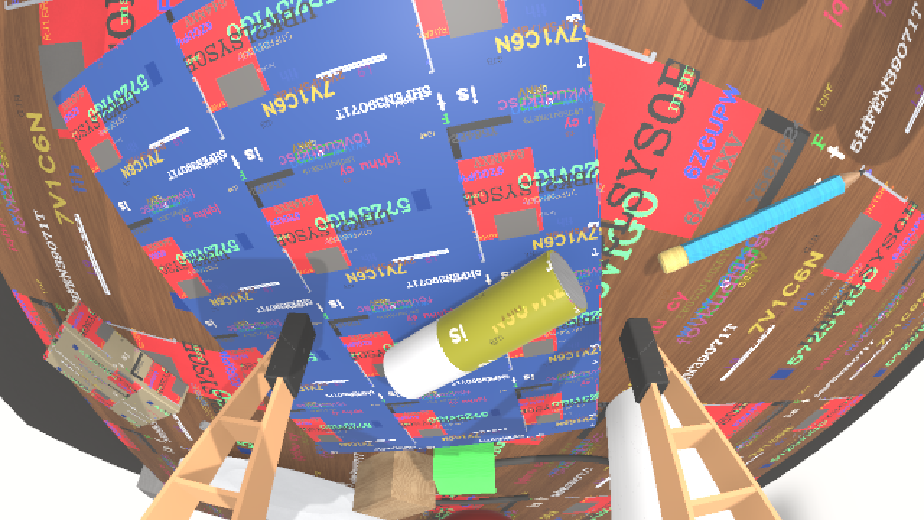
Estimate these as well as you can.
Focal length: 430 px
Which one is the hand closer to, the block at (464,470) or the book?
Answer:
The book.
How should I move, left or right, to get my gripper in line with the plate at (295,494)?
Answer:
Left.
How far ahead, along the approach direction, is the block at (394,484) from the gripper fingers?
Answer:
1.2 cm.
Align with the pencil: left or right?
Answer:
Right.
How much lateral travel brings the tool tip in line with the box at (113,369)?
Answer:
22.0 cm to the left.
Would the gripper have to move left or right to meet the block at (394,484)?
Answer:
Left.
